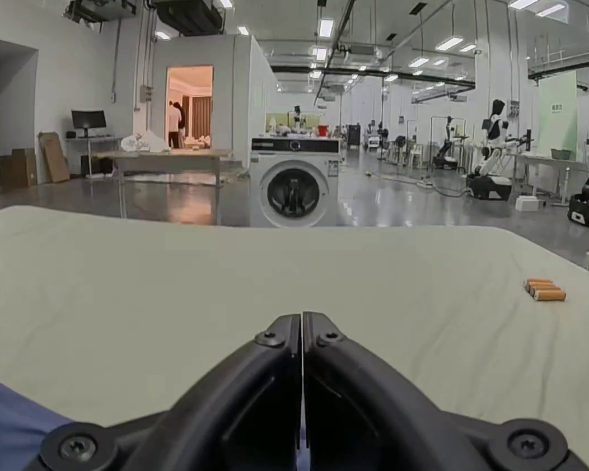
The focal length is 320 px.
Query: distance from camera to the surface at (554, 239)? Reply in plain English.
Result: Close to 2.45 meters.
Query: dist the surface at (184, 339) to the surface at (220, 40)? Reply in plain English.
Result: Looks like 7.23 meters.
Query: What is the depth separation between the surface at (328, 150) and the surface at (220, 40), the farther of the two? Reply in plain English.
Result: By about 3.99 meters.
